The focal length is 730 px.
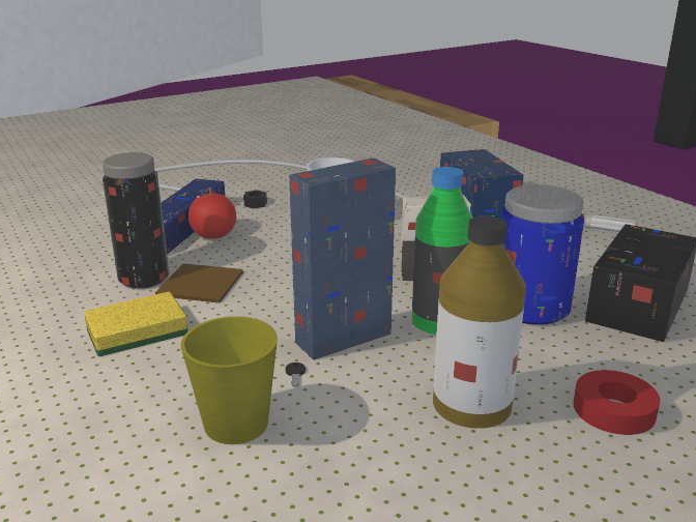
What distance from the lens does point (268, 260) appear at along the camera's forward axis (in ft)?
3.066

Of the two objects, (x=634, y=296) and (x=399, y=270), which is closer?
(x=634, y=296)

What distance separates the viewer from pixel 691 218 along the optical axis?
3.477 feet

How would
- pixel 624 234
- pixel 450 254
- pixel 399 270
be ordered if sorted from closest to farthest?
pixel 450 254
pixel 624 234
pixel 399 270

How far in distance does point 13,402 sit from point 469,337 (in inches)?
16.37

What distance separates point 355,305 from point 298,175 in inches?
5.70

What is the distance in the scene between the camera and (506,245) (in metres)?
0.769

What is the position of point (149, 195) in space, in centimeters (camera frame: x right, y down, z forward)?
(-22.4, -7.4, 82.0)

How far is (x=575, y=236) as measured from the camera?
75.0cm

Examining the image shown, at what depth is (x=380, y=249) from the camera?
0.720 meters

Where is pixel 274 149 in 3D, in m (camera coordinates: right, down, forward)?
(-0.137, -0.209, 1.371)

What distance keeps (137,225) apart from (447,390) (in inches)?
16.05

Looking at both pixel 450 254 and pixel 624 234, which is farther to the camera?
pixel 624 234

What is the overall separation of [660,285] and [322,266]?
13.25 inches

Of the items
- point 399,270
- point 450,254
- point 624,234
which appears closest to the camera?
point 450,254

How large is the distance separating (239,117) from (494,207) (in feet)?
2.508

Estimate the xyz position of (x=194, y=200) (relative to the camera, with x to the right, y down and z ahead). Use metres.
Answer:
(-0.215, -0.085, 1.018)

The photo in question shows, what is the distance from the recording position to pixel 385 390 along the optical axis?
681mm

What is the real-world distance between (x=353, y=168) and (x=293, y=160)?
2.092 feet

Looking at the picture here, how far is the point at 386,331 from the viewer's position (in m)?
0.767

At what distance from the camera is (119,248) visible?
83.9 cm

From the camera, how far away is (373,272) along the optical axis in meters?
0.726

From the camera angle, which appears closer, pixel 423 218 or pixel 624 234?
pixel 423 218
